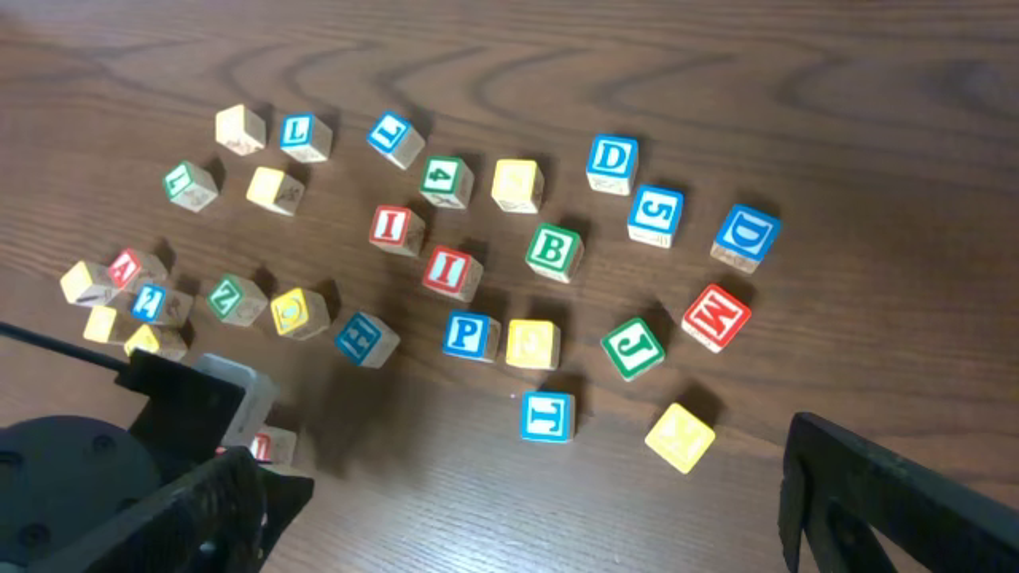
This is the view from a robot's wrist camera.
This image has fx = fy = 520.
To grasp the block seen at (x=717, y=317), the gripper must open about 1.2 inches.
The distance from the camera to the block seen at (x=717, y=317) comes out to 12.4 inches.
